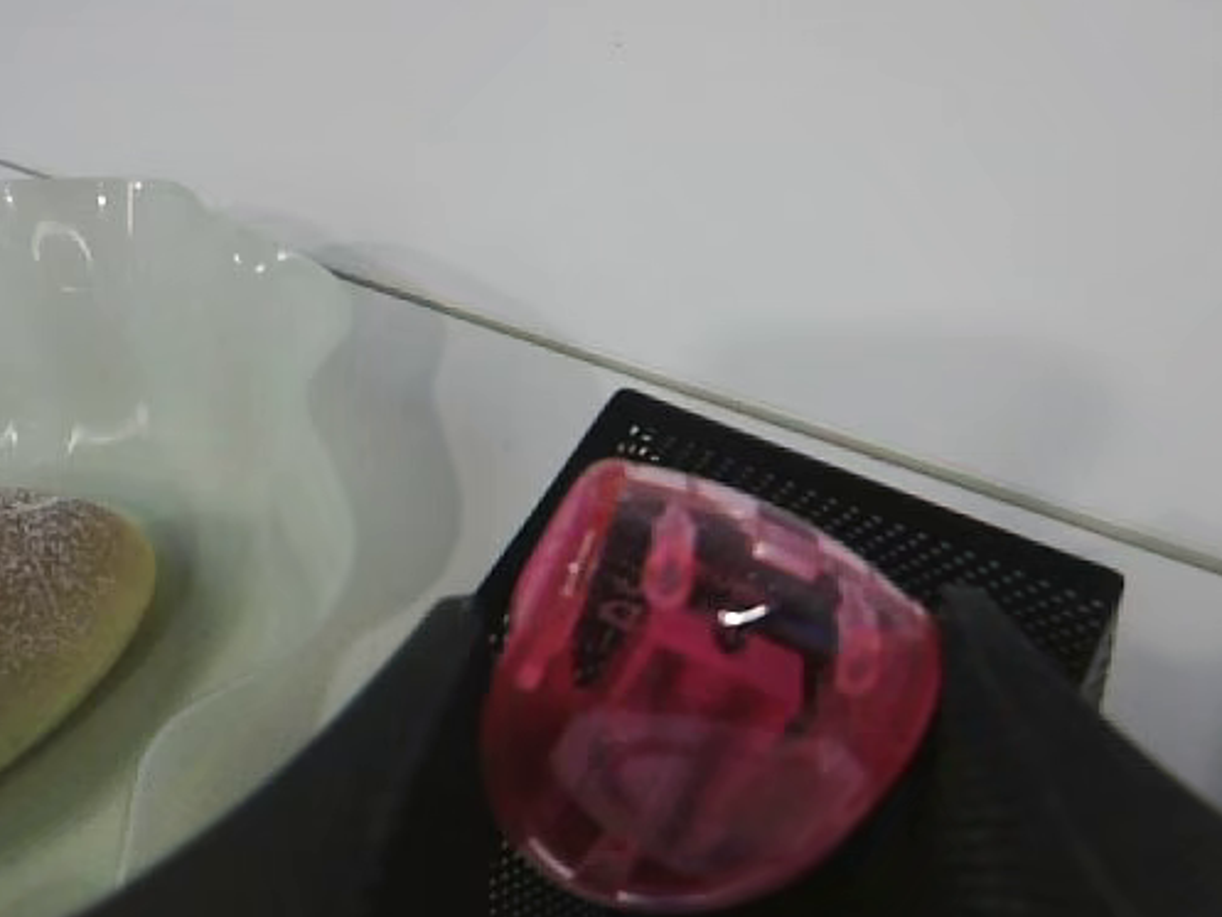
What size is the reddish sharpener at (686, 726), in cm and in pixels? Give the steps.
True size ≈ 4.0 cm
Edges: (598, 902), (791, 517)
Size in the image = √((791 − 598)² + (902 − 517)²) = 431 px
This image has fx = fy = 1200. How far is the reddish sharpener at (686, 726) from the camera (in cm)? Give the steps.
Distance = focal length × true size ÷ size in the image = 1200 × 4.0 ÷ 431 = 11.1 cm
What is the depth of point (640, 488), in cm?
10.5
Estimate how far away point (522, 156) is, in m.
0.369
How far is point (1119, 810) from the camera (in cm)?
7.9
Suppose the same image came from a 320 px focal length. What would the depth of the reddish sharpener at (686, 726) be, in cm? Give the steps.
Distance = focal length × true size ÷ size in the image = 320 × 4.0 ÷ 431 = 3.0 cm
